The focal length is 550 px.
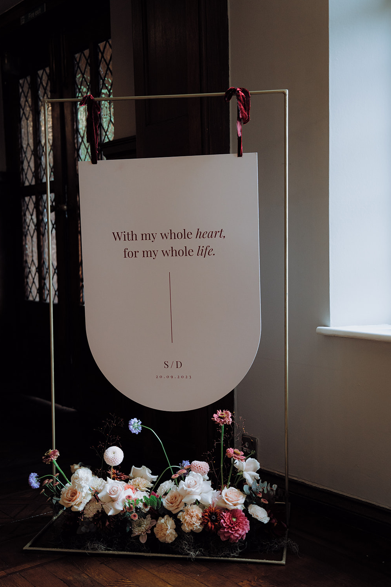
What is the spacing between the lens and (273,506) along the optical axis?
7.94 feet

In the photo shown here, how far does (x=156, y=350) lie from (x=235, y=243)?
55 cm

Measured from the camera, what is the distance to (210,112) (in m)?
2.84

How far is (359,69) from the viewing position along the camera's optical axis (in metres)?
2.58

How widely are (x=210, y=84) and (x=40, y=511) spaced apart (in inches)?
91.2

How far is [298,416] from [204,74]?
5.84 ft

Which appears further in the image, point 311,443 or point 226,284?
point 311,443

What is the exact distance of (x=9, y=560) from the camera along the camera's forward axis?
89.0 inches

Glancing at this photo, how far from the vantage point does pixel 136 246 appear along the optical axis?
2311 mm

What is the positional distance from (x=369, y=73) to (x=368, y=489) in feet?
6.33

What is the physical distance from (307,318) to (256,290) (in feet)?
1.88

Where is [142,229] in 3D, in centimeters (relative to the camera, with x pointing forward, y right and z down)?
(231, -22, -27)

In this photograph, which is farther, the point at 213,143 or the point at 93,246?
the point at 213,143

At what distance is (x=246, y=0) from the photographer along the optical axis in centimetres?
285

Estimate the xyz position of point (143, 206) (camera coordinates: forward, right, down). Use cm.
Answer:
(230, -22, -36)

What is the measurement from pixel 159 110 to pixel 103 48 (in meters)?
1.23

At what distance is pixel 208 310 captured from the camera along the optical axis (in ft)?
7.49

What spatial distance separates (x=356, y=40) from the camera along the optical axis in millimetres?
2571

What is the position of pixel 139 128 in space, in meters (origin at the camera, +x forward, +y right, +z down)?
(3.12, -0.32, -0.93)

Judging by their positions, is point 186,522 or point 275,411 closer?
point 186,522

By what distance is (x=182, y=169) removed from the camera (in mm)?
2272
